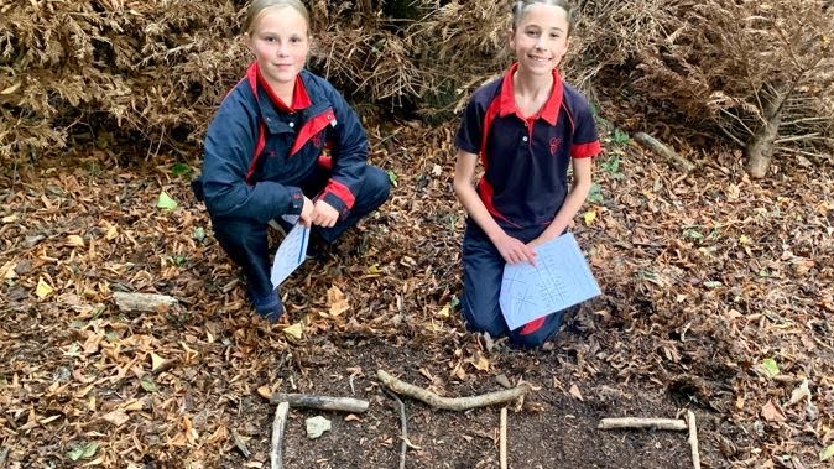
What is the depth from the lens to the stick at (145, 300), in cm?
334.4
